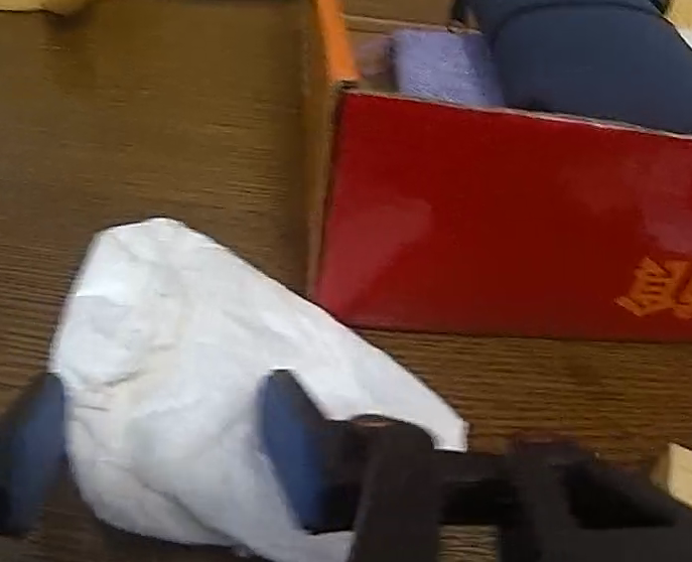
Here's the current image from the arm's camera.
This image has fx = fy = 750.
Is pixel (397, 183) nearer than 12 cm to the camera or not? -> no
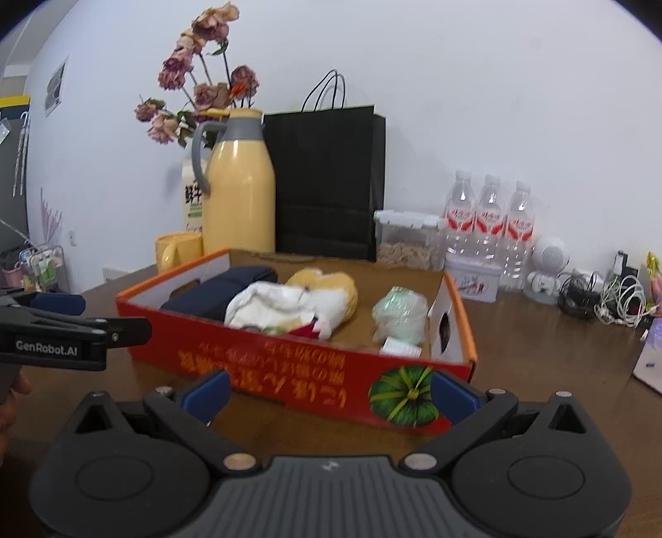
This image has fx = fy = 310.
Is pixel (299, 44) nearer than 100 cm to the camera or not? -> yes
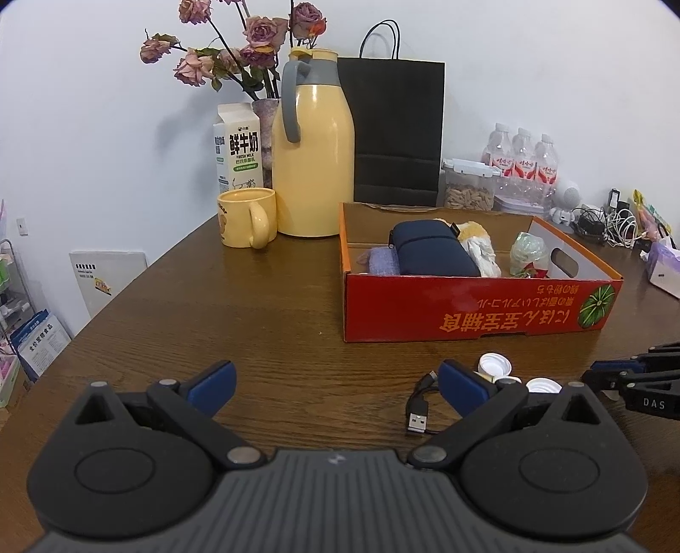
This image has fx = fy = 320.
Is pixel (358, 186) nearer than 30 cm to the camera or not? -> no
